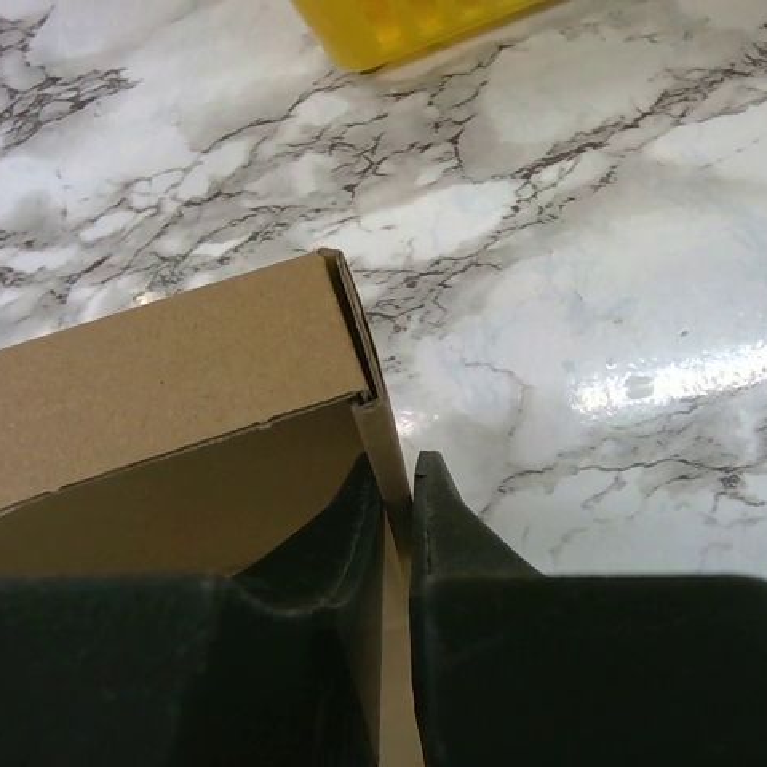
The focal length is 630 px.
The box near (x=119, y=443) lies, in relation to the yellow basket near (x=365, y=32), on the left side of it in the image.
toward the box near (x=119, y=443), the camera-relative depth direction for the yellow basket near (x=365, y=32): closer
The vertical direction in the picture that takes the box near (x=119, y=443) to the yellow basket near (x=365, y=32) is up.
